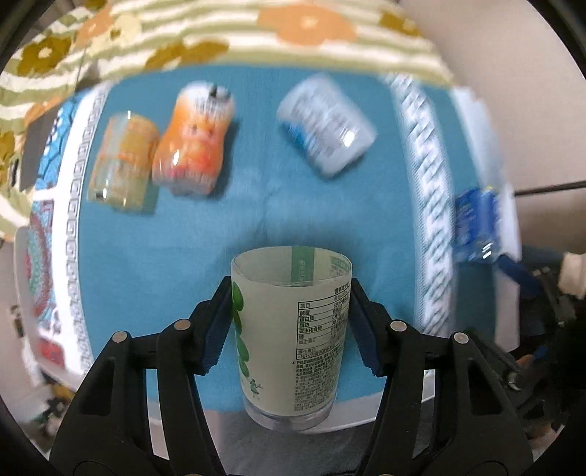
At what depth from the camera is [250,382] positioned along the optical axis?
0.302 feet

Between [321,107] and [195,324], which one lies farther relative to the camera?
[321,107]

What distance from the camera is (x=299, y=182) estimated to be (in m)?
0.223

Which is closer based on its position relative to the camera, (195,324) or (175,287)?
(195,324)

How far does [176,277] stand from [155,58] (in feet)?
1.991

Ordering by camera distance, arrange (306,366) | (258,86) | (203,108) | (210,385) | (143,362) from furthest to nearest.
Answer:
1. (258,86)
2. (210,385)
3. (203,108)
4. (306,366)
5. (143,362)

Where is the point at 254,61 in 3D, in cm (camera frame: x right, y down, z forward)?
(-9.0, -39.5, 43.6)

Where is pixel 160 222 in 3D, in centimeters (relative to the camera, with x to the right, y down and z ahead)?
(-13.1, -0.3, 19.8)

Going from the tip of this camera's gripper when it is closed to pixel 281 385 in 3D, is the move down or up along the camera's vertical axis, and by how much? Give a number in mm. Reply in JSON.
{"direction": "down", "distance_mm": 39}

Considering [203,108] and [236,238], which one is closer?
[203,108]

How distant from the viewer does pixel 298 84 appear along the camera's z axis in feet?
0.783

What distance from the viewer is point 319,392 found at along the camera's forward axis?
0.091 meters

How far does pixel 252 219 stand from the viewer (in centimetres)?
21.2

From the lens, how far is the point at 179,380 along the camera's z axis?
52 millimetres

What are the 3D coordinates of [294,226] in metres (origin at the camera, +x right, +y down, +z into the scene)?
(0.002, 0.001, 0.217)

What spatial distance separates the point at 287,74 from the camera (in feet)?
0.788

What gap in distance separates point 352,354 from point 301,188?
18.6 centimetres

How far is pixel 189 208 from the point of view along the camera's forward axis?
0.669ft

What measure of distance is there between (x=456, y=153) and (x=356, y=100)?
6.91 inches

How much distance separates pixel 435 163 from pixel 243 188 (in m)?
0.251

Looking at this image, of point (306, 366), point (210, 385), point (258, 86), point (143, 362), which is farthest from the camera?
point (258, 86)

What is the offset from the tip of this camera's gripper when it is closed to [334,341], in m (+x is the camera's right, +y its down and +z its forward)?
(0.019, 0.017, -0.040)

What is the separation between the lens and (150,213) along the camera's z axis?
19.7 cm

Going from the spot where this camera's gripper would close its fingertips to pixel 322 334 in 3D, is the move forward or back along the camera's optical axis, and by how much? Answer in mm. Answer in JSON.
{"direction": "back", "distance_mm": 46}

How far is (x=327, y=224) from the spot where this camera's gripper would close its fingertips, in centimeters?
10.4

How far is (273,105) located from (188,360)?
246 millimetres

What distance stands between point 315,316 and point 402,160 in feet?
0.771
